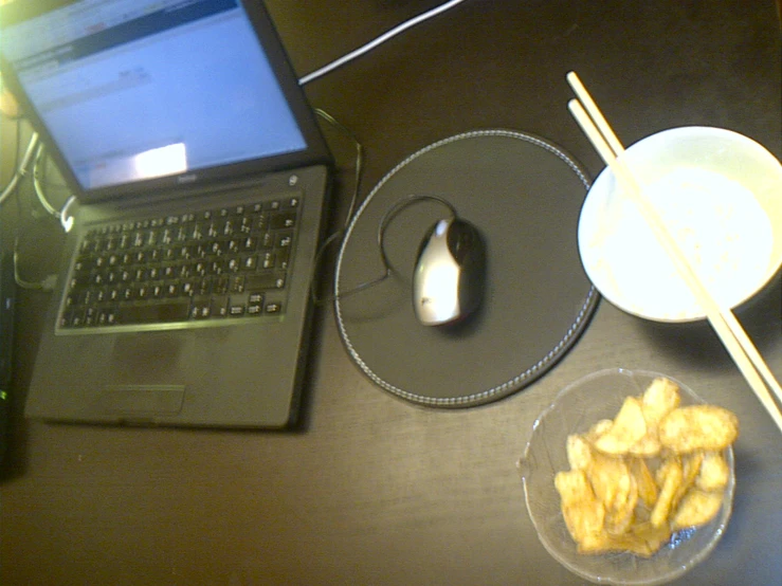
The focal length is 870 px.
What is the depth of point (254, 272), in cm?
94.7
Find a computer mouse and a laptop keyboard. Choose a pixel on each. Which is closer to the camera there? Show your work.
Computer mouse: pixel (449, 273), depth ≈ 81.9 cm
Laptop keyboard: pixel (184, 268), depth ≈ 99.7 cm
Compare the depths: 81.9 < 99.7
Closer: computer mouse
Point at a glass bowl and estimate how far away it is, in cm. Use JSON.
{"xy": [555, 459], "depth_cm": 73.9}
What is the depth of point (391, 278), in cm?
90.0
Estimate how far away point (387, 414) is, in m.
0.843
